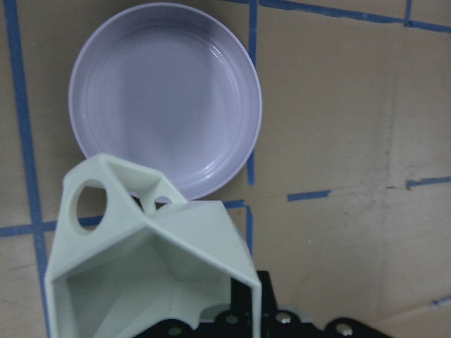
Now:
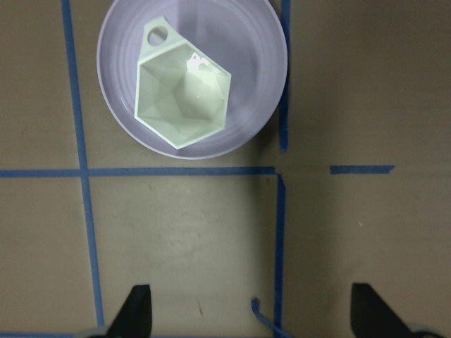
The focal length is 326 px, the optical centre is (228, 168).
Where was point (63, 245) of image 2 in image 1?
[6, 319]
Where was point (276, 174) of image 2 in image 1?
[245, 206]
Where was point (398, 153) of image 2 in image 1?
[334, 179]
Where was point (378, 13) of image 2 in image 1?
[321, 68]
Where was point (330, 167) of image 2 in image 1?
[287, 195]
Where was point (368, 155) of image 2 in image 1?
[314, 183]
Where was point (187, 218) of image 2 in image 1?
hidden
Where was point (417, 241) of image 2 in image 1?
[346, 247]
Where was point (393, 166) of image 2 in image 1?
[330, 191]
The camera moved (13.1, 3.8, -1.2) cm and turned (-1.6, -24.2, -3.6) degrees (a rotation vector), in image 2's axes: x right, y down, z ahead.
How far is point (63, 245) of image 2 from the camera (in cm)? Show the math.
In image 1: (6, 319)
Lens distortion: small
Corrected for the turn = (6, 319) rotated by (1.6, 24.2, 3.6) degrees = (165, 277)
Shift in x = 165 - 63 = 102 px
Pixels from centre = 165 - 228 = -63 px
Depth = (focal length * move right - pixels from centre * move ahead) / shift = (326 * 13.1 - (-63) * (-1.2)) / 102 = (4270.6 - 75.6) / 102 = 4195 / 102 = 41.1 cm
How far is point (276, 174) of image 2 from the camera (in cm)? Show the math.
In image 1: (245, 206)
Lens distortion: small
Corrected for the turn = (245, 206) rotated by (1.6, 24.2, 3.6) degrees = (392, 207)
Shift in x = 392 - 276 = 116 px
Pixels from centre = 392 - 228 = 164 px
Depth = (focal length * move right - pixels from centre * move ahead) / shift = (326 * 13.1 - 164 * (-1.2)) / 116 = (4270.6 - (-196.8)) / 116 = 4467.4 / 116 = 38.5 cm
